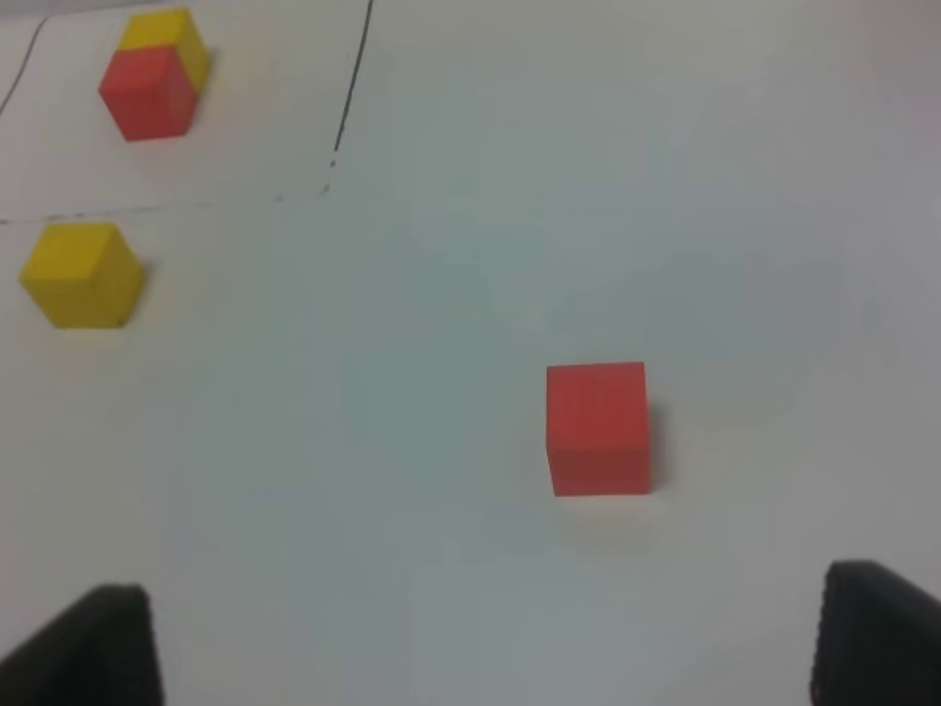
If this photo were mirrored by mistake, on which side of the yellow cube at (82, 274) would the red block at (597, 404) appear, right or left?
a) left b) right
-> a
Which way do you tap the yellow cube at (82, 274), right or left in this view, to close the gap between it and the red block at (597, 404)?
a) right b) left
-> a
